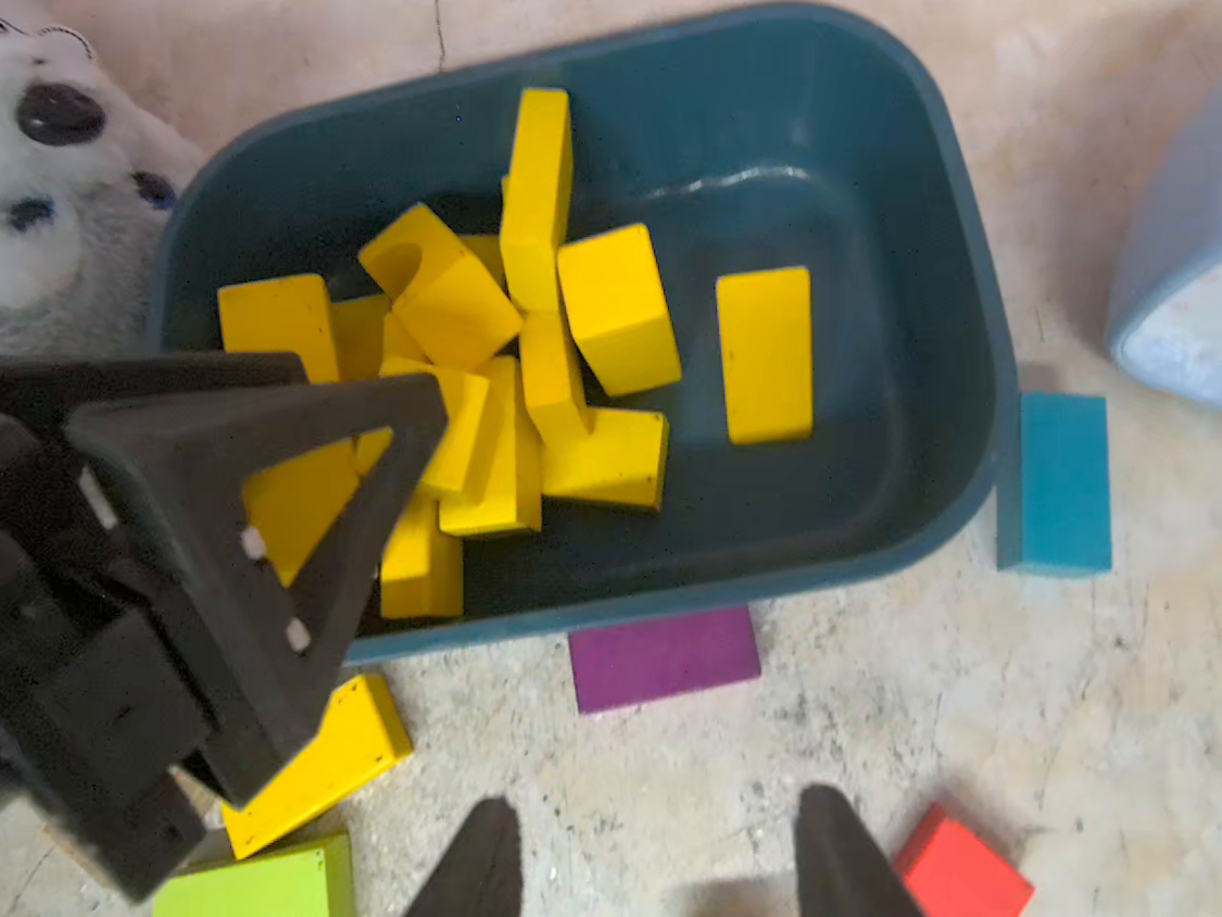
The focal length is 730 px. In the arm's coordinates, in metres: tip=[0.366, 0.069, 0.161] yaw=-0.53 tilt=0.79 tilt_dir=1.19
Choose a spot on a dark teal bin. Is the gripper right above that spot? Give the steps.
Dark teal bin: pixel (763, 135)
Spot straight below the gripper: (722, 762)
Error right in the image ≈ 0.021 m
Error up in the image ≈ 0.199 m
Image right, in the arm's axes = (cos(yaw), sin(yaw)) = (cos(-0.53), sin(-0.53)) = (0.863, -0.506)
Image up, in the arm's axes = (-sin(yaw), cos(yaw)) = (0.506, 0.863)
Move = error right * image right + error up * image up = 0.021 * (0.863, -0.506) + 0.199 * (0.506, 0.863) = (0.119, 0.161) m
Goal = tip + move = (0.366, 0.069) + (0.119, 0.161) = (0.485, 0.230) m
Distance to move = sqrt(0.119^2 + 0.161^2) = 0.200 m
Lined up (within 0.02 m)? 0.200 >= 0.02, so no
